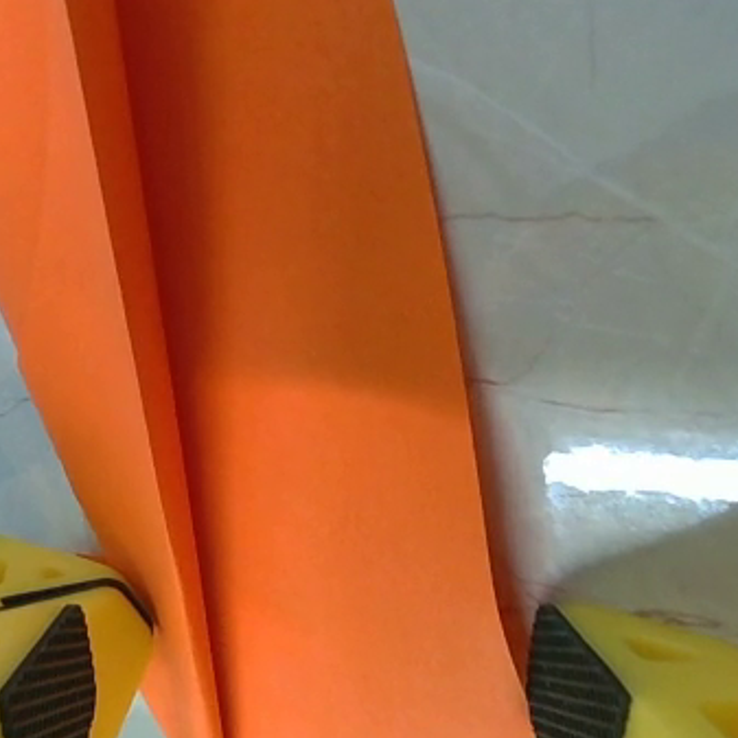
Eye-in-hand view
1. Is the gripper pointing at the orange paper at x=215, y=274 tightly enough, meaning within 5 cm? Answer yes or no.
yes
2. What advance is still needed to bring the fingertips level with the orange paper?
2.7 cm
